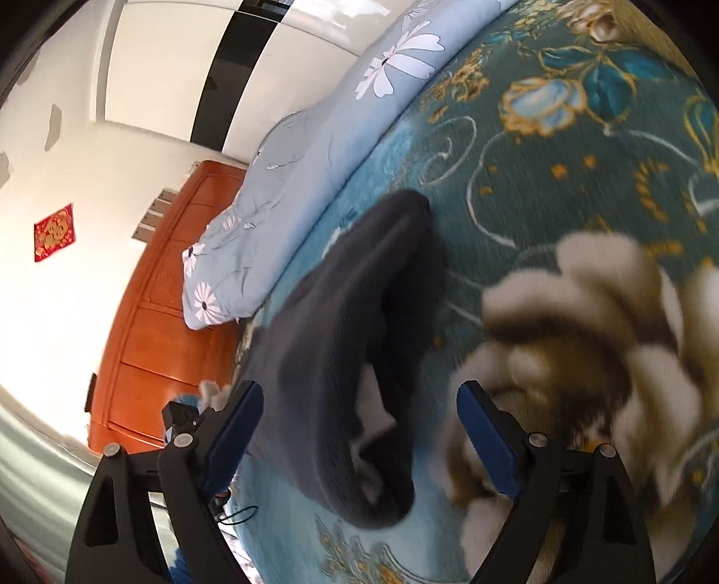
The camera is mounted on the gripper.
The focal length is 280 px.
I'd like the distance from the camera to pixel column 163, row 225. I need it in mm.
approximately 1161mm
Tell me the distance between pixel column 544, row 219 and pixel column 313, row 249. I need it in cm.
approximately 41.3cm
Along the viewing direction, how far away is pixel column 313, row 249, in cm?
approximately 47.9cm
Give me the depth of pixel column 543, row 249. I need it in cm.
approximately 10.3cm
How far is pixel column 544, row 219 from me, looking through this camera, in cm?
approximately 10.6cm
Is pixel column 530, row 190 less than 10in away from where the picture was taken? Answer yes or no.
yes
